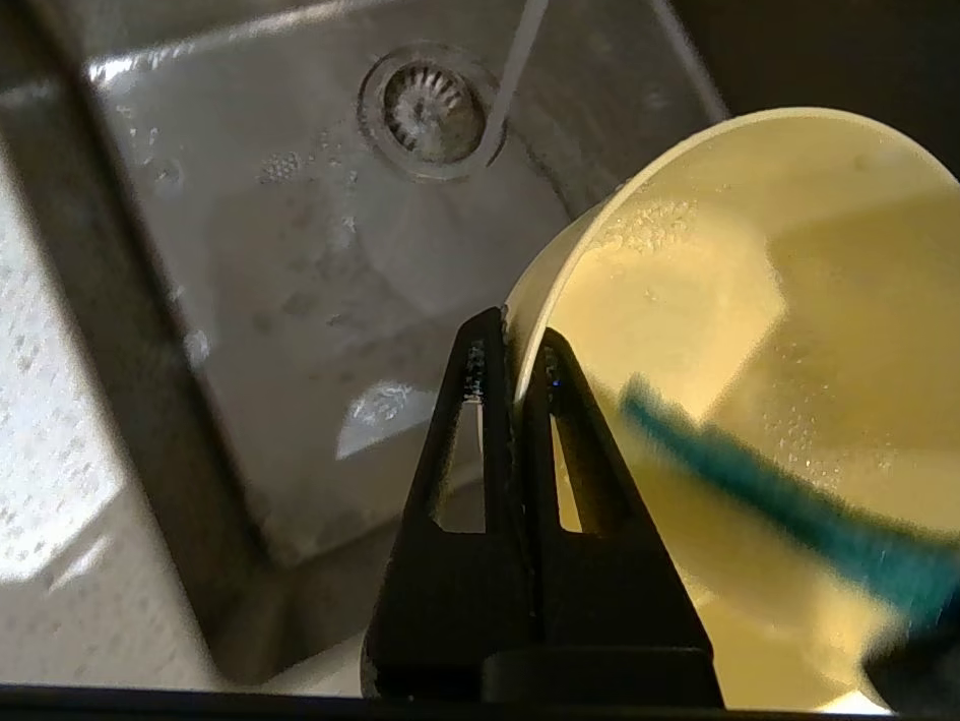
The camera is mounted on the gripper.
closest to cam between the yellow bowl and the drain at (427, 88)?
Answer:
The yellow bowl
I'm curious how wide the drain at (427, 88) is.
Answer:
Approximately 10 centimeters
